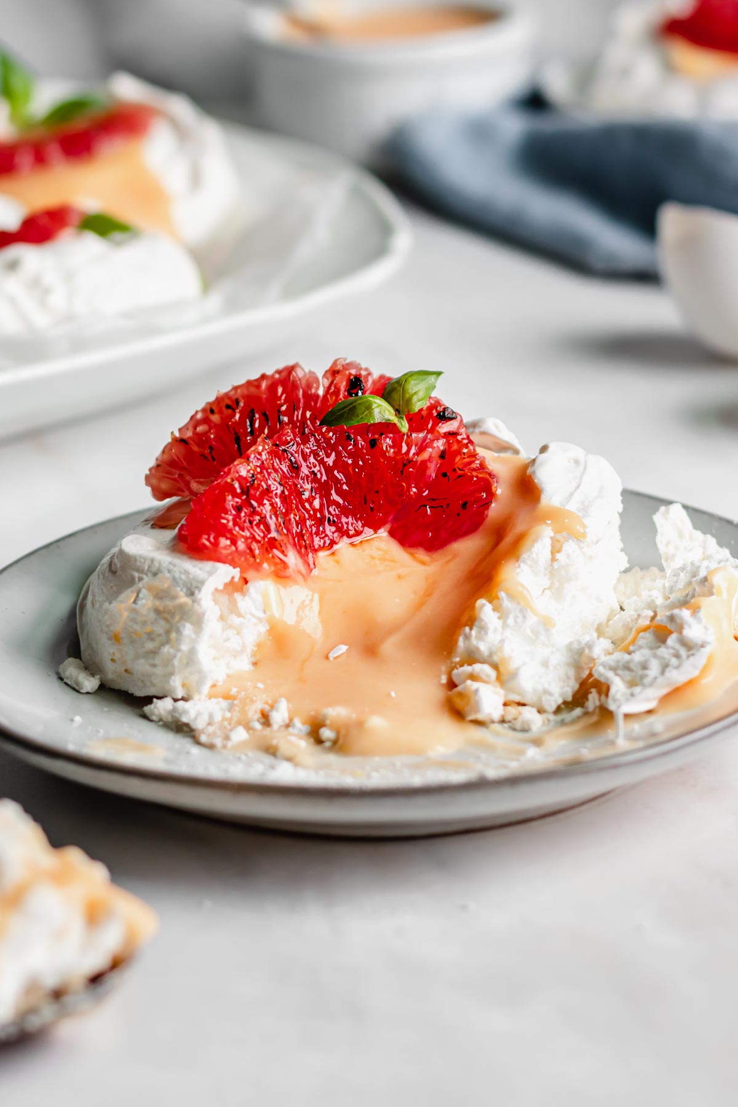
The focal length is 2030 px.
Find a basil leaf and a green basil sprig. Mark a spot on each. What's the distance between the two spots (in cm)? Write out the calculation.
Basil leaf: pixel (363, 413), depth ~ 45.4 cm
Green basil sprig: pixel (386, 403), depth ~ 46.1 cm
Offset across the image ~ 0.6 cm
Depth offset = 46.1 - 45.4 = 0.7 cm
Distance = sqrt(offset across the image**2 + depth offset**2) = sqrt(0.6**2 + 0.7**2) = 0.9 cm
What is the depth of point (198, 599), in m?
0.43
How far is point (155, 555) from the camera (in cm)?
44.4
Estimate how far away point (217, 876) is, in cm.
41.5
